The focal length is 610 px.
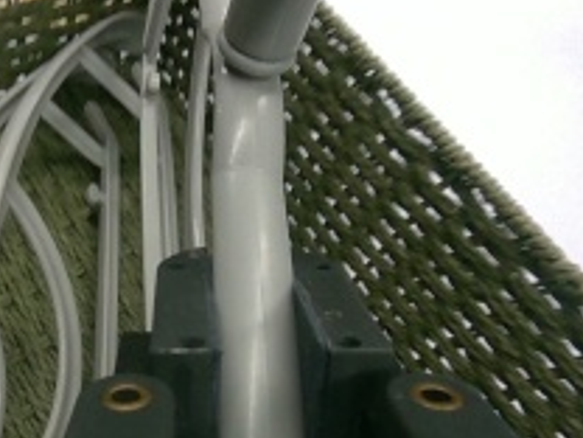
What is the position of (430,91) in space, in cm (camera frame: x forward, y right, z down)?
(45.4, 9.4, -8.9)

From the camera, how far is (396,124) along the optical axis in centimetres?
23.7

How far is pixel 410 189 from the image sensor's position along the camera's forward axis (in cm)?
24.1

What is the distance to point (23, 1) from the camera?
272 millimetres

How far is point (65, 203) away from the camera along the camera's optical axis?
0.939 feet

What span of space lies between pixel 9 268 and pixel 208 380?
214 mm

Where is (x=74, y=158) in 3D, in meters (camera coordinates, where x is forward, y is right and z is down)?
(0.302, -0.112, -0.031)

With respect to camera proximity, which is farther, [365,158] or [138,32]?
[138,32]

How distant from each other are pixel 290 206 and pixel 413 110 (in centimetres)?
8.8

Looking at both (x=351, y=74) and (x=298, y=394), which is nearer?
(x=298, y=394)

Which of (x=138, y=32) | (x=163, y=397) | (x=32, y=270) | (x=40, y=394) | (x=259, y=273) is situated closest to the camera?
(x=163, y=397)

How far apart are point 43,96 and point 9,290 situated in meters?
0.09

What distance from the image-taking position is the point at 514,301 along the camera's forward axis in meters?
0.22

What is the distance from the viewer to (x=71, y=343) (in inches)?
9.57

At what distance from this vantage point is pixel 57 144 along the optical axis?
30.3 cm

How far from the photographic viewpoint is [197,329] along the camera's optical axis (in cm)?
8.2

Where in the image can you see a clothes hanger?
(253, 245)

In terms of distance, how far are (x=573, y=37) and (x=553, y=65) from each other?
0.05 metres
